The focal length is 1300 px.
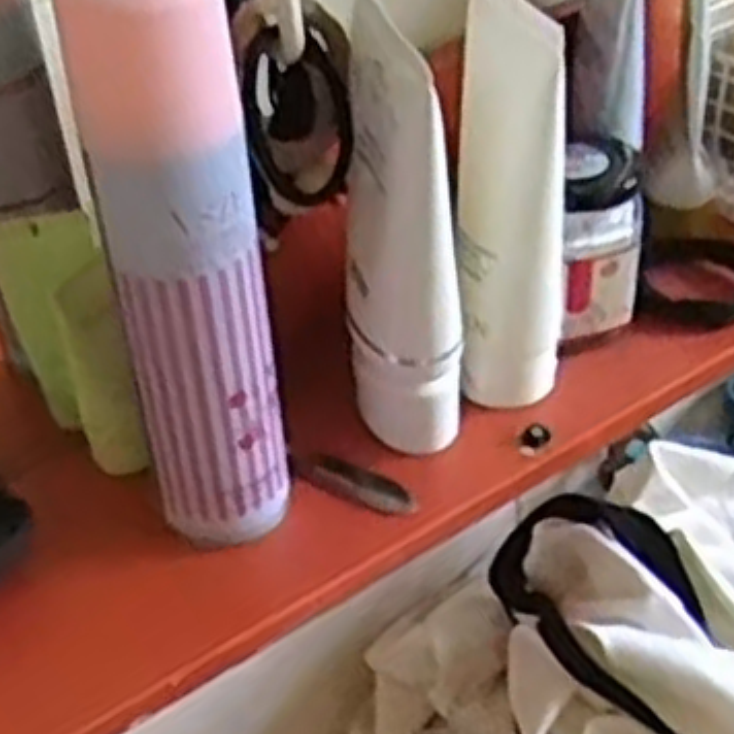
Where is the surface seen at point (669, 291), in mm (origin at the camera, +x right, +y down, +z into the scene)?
(122, -30, 532)

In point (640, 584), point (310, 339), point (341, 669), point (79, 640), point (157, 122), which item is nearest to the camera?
point (157, 122)

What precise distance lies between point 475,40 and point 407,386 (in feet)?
0.379

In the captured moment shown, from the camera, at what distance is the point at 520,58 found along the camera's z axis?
0.409 m

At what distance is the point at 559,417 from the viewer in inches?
18.78

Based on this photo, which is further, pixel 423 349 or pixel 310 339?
pixel 310 339

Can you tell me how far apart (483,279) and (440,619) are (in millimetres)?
218

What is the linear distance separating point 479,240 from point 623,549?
0.188 meters

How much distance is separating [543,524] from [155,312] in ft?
0.921

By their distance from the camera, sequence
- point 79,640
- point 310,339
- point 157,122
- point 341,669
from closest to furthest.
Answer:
point 157,122, point 79,640, point 310,339, point 341,669

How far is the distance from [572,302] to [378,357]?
86 millimetres

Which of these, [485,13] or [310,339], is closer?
[485,13]

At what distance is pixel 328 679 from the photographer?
64.2cm

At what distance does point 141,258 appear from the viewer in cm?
36.4

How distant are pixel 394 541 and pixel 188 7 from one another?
0.189 metres

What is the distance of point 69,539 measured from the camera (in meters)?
0.433

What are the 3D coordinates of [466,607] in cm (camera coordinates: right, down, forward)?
(4.8, 11.5, 61.3)

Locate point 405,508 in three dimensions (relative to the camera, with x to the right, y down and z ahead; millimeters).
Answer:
(13, 49, 449)

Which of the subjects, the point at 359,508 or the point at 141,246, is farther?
the point at 359,508

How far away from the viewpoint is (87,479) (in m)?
0.456

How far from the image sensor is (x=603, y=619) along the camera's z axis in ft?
1.817

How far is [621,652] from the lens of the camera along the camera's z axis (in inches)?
20.85

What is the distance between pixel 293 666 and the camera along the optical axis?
63.8 centimetres
